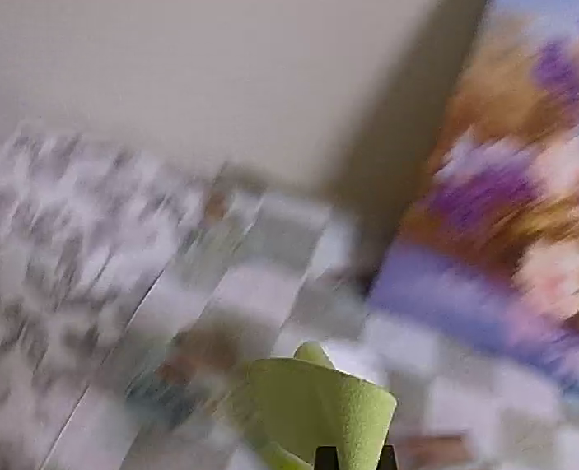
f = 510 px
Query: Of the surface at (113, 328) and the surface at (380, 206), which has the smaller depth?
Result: the surface at (113, 328)
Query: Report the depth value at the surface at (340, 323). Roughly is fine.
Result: 0.43 meters
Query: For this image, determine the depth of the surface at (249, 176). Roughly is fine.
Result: 0.49 meters
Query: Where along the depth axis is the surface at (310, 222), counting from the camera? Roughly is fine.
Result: 0.49 meters
